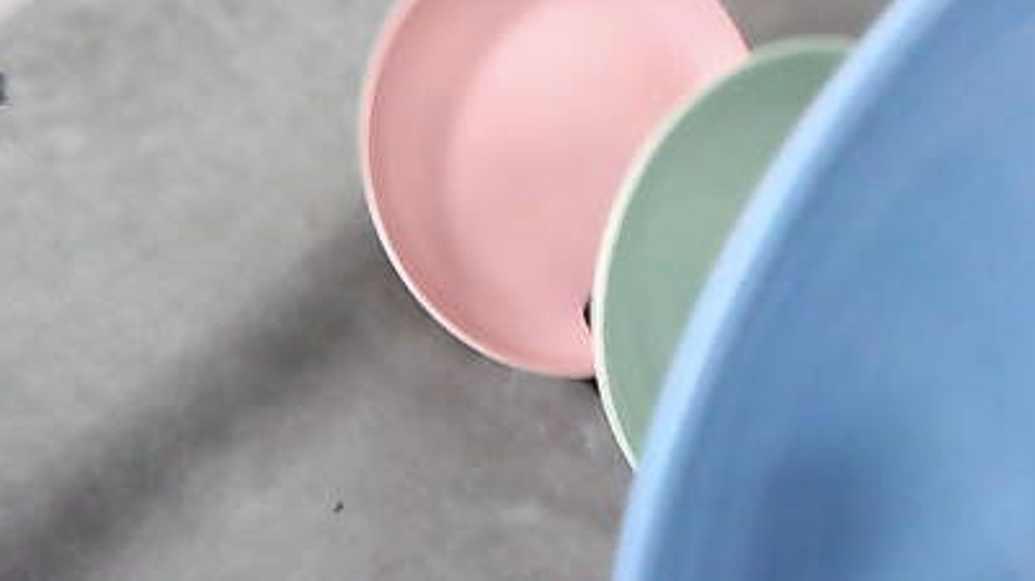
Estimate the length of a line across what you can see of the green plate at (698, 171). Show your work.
Actual span: about 13.9 cm
Edges: (598, 383), (774, 43)
Span in pixels = sqrt((774 - 598)^2 + (383 - 43)^2) = 383 px
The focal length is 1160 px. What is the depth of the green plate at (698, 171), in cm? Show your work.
Depth = focal length * actual span / span in pixels = 1160 * 13.9 / 383 = 42.1 cm
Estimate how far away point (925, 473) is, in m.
0.157
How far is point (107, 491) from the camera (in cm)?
58.7
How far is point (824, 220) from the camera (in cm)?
13.3
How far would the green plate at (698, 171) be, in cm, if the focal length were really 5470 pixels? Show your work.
Depth = focal length * actual span / span in pixels = 5470 * 13.9 / 383 = 198.5 cm
